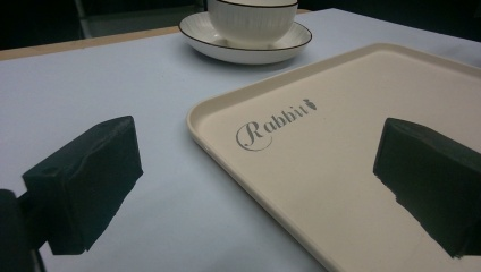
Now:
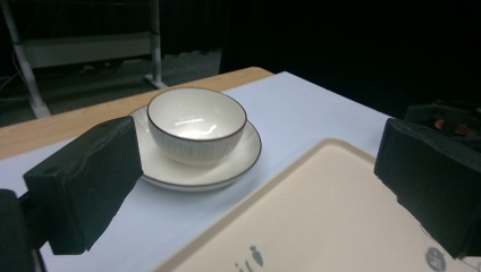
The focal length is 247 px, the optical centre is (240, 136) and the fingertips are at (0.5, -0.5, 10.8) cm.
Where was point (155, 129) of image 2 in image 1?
[214, 2]
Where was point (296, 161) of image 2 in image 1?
[346, 53]
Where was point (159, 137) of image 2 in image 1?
[218, 11]
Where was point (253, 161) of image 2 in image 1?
[303, 42]
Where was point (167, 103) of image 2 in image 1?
out of view
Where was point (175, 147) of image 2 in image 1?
[233, 17]
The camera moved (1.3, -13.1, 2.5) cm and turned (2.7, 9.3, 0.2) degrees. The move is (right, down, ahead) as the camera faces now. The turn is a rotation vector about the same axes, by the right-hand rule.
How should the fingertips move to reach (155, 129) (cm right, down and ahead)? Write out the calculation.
Match in image 1: (214, 2)
Lens distortion: small
Corrected for the turn = (214, 2) rotated by (-2.7, -9.3, -0.2) degrees = (173, 13)
Parallax in y = 13 - 129 = -116 px
Pixels from centre = 13 - 136 = -123 px
Depth = (focal length * move down - pixels from centre * move ahead) / parallax = (247 * (-13.1) - (-123) * 2.5) / (-116) = (-3235.7 - (-307.5)) / (-116) = -2928.2 / (-116) = 25.2 cm
Right of the camera = (x - centre x) * depth / focal length = (155 - 240) * 25.2 / 247 = -8.7 cm
Down from the camera = (y - centre y) * depth / focal length = (129 - 136) * 25.2 / 247 = -0.7 cm
From the fingertips = (right, down, depth) - fingertips = (-8.7, -0.7, 25.2) - (0.5, -0.5, 10.8) = (-9.2, -0.2, 14.4) cm
Is that point where the fingertips would close? no
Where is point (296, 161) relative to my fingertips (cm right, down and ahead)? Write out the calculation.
Match in image 1: (346, 53)
Lens distortion: small
Corrected for the turn = (346, 53) rotated by (-2.7, -9.3, -0.2) degrees = (300, 69)
Parallax in y = 69 - 161 = -92 px
Pixels from centre = 69 - 136 = -67 px
Depth = (focal length * move down - pixels from centre * move ahead) / parallax = (247 * (-13.1) - (-67) * 2.5) / (-92) = (-3235.7 - (-167.5)) / (-92) = -3068.2 / (-92) = 33.4 cm
Right of the camera = (x - centre x) * depth / focal length = (296 - 240) * 33.4 / 247 = 7.6 cm
Down from the camera = (y - centre y) * depth / focal length = (161 - 136) * 33.4 / 247 = 3.4 cm
From the fingertips = (right, down, depth) - fingertips = (7.6, 3.4, 33.4) - (0.5, -0.5, 10.8) = (7.1, 3.9, 22.6) cm
Is that point where the fingertips would close? no
